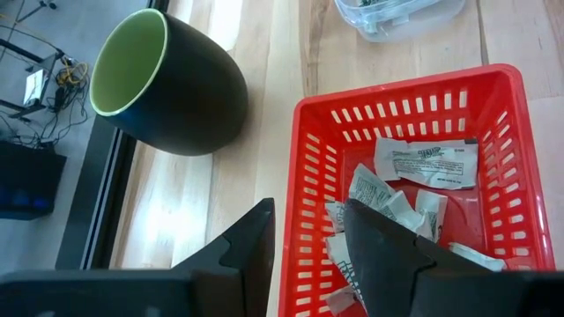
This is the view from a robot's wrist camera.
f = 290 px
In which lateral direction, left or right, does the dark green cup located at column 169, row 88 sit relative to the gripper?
left

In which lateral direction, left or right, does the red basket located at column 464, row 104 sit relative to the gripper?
right

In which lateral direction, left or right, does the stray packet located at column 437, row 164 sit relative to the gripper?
right

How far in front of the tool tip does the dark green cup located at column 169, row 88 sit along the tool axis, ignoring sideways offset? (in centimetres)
9.7 cm

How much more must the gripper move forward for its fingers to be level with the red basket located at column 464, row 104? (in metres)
0.060 m

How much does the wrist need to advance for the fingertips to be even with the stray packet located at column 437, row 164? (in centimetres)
6.7 cm

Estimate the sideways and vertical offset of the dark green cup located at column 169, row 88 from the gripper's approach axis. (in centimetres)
left 8.6 cm, up 3.6 cm

